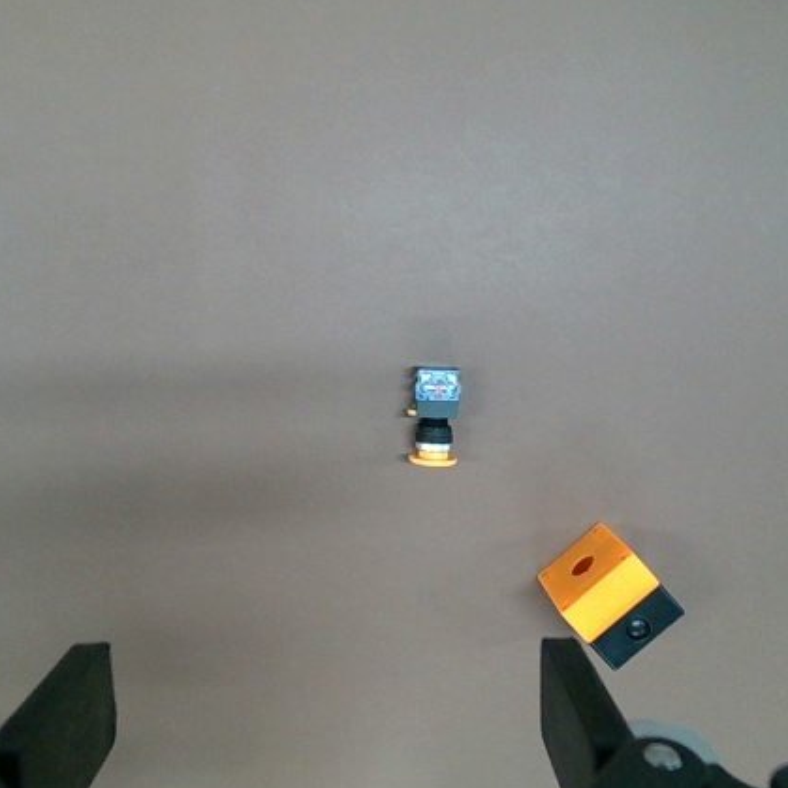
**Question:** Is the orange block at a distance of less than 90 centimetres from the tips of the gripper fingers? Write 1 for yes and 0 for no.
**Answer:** 1

